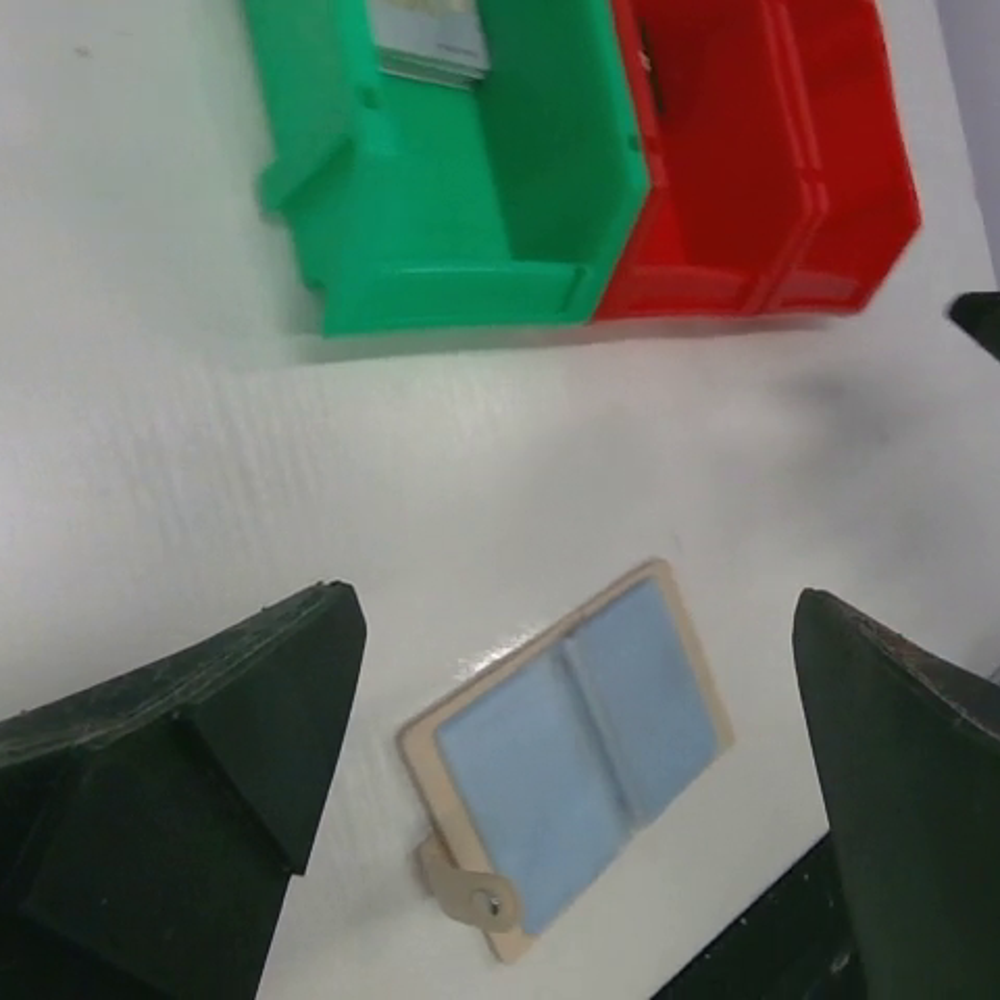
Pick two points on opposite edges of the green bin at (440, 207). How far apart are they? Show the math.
Physical size ≈ 13.4 cm
Edge pixels: (268, 169), (640, 149)
Size in pixels = √((640 − 268)² + (169 − 149)²) = 373 px
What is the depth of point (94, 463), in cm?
24.2
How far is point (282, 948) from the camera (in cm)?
26.1
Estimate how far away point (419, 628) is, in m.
0.309
